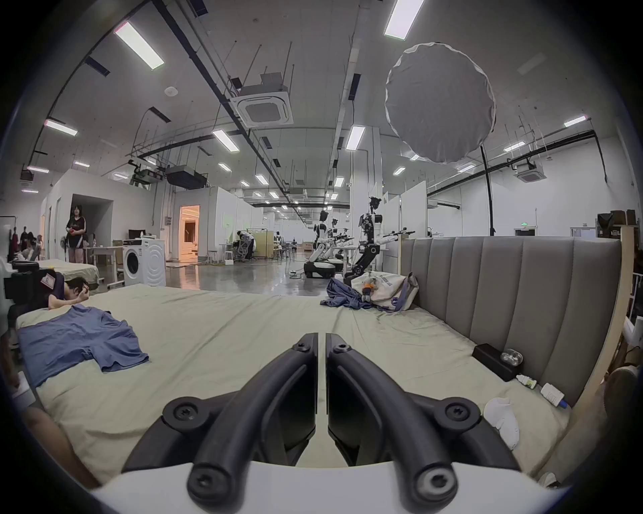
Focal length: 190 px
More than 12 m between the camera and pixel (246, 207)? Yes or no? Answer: No
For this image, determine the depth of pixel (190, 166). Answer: 5.90 m
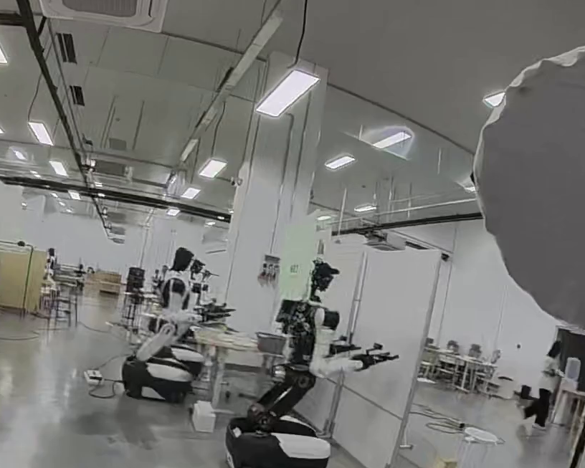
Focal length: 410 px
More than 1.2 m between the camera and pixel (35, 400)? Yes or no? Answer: Yes
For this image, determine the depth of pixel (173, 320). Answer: 3.79 m
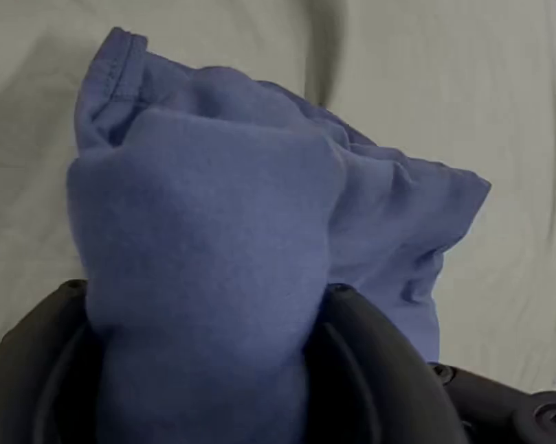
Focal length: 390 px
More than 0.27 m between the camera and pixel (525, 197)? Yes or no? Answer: Yes
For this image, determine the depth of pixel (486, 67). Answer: 0.35 m
